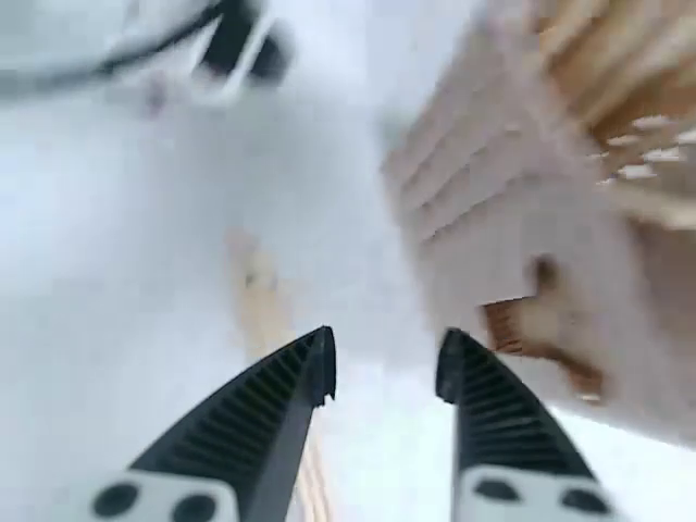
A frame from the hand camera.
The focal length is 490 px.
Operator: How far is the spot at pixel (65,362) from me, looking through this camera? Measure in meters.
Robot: 0.234
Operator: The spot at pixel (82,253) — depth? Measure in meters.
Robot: 0.243
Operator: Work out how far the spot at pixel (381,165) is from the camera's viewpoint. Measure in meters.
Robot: 0.285
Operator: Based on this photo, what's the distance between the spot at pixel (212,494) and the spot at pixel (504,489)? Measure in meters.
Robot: 0.044
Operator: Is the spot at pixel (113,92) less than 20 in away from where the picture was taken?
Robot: yes
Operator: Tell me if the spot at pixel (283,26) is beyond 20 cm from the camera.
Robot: yes
